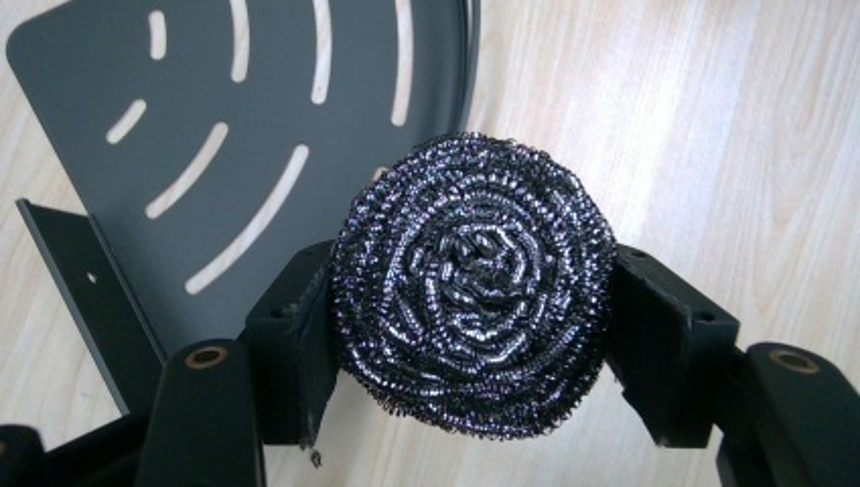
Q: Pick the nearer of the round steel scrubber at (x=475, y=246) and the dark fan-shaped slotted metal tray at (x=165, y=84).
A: the round steel scrubber
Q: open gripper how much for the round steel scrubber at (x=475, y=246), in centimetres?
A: approx. 5.3 centimetres
